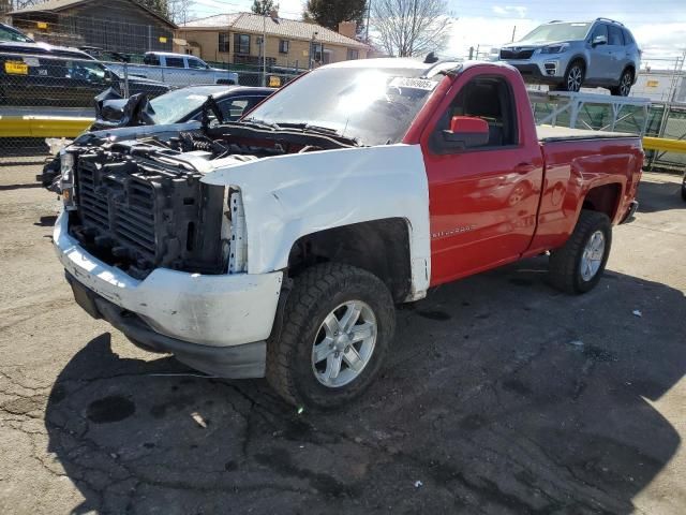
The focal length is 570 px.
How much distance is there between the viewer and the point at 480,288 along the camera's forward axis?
19.1ft

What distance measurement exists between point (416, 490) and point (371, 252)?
4.92 feet

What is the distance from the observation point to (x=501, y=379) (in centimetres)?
398

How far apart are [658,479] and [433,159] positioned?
2.20 m

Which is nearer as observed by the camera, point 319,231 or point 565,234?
point 319,231

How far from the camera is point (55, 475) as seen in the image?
2.74m

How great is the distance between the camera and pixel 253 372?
9.73 feet

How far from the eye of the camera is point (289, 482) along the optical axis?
9.22 ft

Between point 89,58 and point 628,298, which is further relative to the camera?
point 89,58

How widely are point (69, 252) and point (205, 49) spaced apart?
4832 centimetres

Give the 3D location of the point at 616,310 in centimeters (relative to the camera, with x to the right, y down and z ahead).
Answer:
(262, 51, 550)

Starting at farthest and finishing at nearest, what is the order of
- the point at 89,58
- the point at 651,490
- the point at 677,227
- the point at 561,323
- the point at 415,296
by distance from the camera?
the point at 89,58
the point at 677,227
the point at 561,323
the point at 415,296
the point at 651,490

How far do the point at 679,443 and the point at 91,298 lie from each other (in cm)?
352

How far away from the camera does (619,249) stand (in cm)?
796

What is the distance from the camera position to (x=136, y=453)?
2.95 metres

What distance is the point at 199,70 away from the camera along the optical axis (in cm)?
2153

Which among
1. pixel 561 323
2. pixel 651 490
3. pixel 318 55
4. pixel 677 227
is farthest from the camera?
pixel 318 55

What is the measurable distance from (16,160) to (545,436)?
35.2 feet

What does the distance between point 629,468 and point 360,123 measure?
261 cm

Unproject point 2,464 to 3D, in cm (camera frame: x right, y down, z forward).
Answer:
(-166, 101, 280)

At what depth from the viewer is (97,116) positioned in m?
9.70

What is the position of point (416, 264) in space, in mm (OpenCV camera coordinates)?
(470, 45, 3674)

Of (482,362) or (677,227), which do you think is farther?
(677,227)
